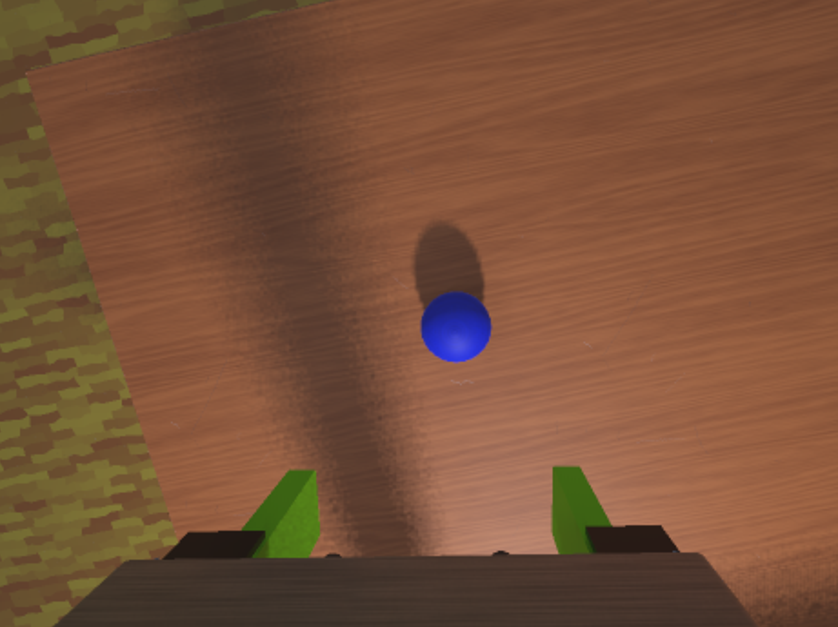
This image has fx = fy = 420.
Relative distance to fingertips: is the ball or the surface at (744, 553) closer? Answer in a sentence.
Between the ball and the surface at (744, 553), the closer to the fingers is the ball.
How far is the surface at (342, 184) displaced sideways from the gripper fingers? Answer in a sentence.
The side offset from the fingertips to the surface at (342, 184) works out to 9.1 centimetres to the left.
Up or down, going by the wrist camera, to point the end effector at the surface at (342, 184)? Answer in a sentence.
From the wrist cam's viewpoint, getting the tool on the surface at (342, 184) means going up.
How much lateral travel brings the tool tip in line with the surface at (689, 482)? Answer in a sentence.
The left/right displacement of the surface at (689, 482) relative to the tool tip is 21.7 centimetres to the right.
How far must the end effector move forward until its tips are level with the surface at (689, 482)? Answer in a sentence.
Along where the gripper points, the separation between its tips and the surface at (689, 482) is 22.6 centimetres.
